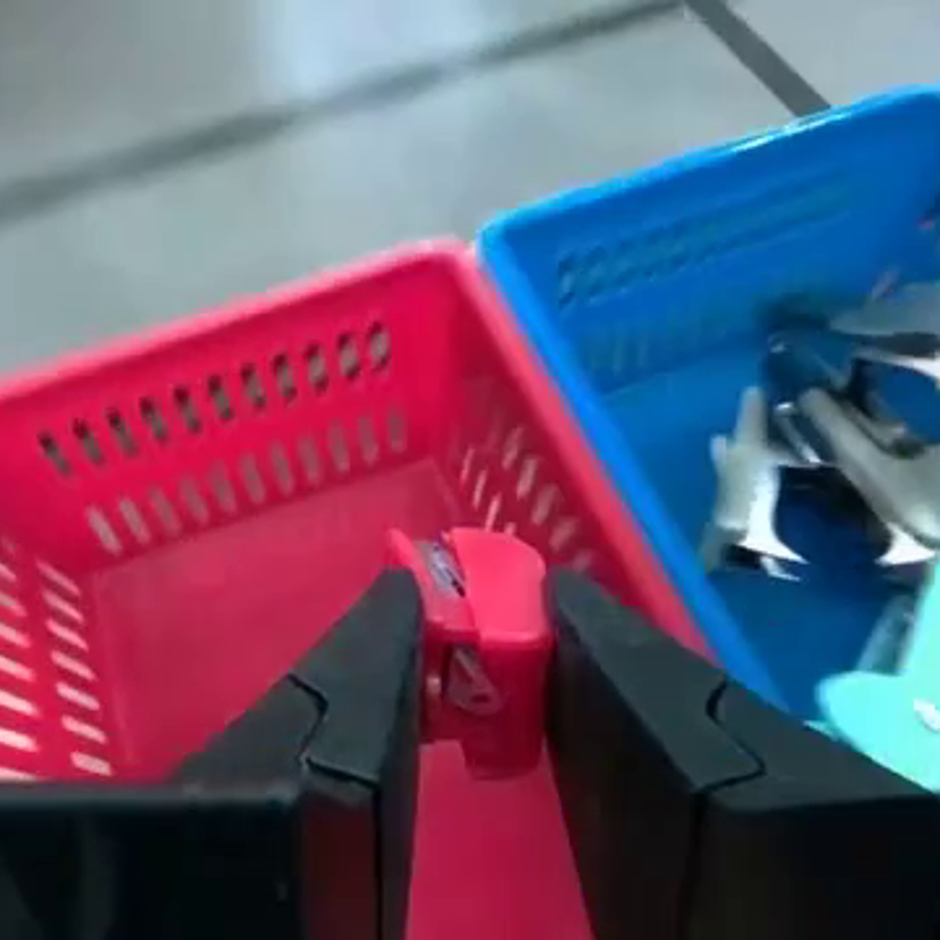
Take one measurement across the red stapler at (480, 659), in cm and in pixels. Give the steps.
Real size ≈ 3.1 cm
Opposite edges: (465, 528), (494, 777)
Size in pixels = √((494 - 465)² + (777 - 528)²) = 251 px
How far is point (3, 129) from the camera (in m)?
1.711
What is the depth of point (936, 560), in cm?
15.3
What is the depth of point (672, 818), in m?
0.061
